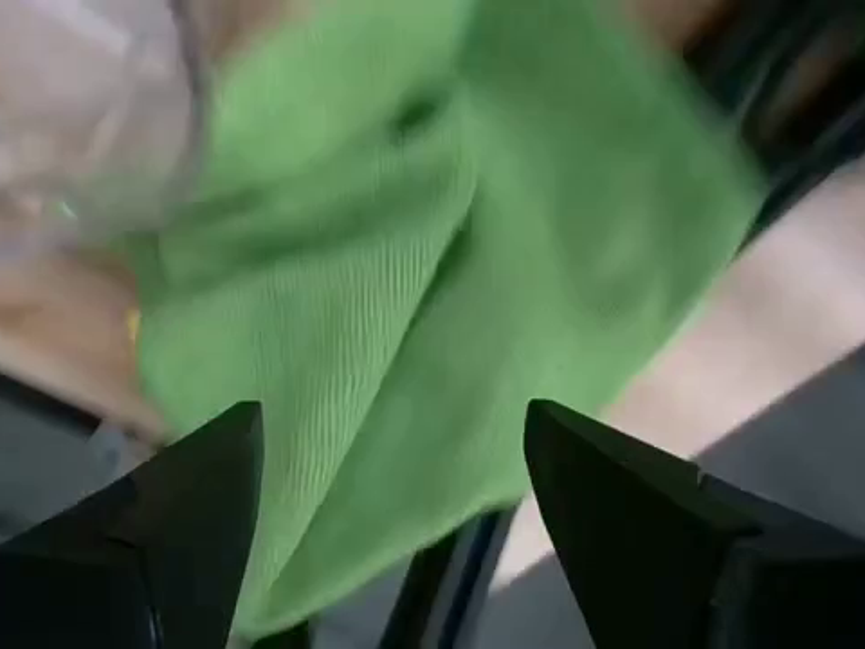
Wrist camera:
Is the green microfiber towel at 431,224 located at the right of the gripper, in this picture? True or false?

true

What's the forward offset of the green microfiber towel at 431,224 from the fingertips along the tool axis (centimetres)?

approximately 11.2 cm

